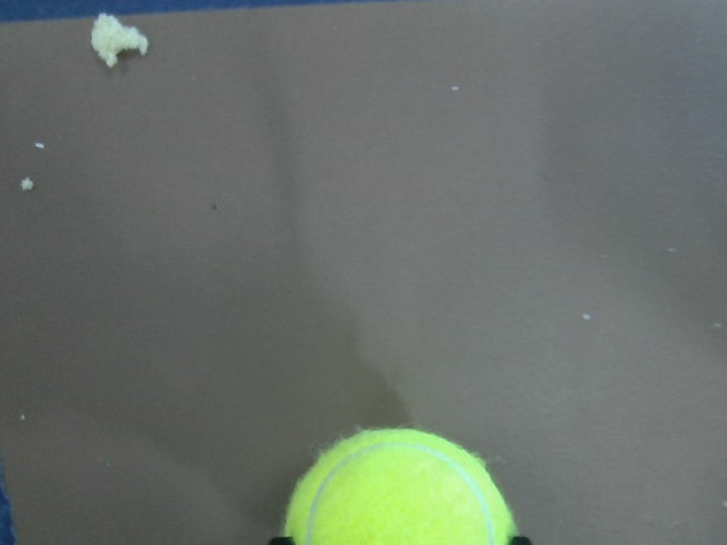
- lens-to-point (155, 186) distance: 17.6 centimetres
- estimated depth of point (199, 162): 17.6 centimetres
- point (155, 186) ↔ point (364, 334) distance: 8.7 centimetres
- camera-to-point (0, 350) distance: 17.7 centimetres
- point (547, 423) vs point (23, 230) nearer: Point (23, 230)
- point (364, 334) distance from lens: 19.0 centimetres
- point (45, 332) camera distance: 17.8 centimetres
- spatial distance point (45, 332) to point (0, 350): 1.6 centimetres
